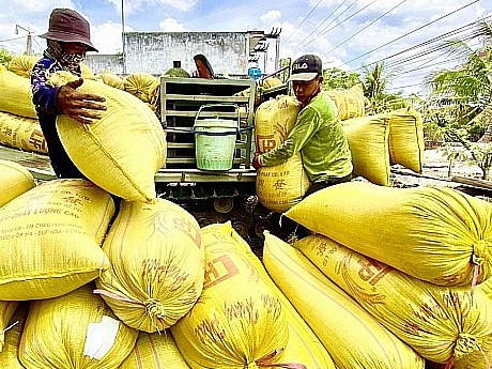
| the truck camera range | 12.5 ft |
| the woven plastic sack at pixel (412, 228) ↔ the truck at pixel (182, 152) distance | 6.9 ft |
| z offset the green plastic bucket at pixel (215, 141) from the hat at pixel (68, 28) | 2.9 ft |
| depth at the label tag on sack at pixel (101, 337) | 6.3 ft |
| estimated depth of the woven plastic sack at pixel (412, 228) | 6.7 ft |
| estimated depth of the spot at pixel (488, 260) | 6.5 ft |
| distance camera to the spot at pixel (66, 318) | 6.3 ft |
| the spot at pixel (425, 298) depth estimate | 6.9 ft |
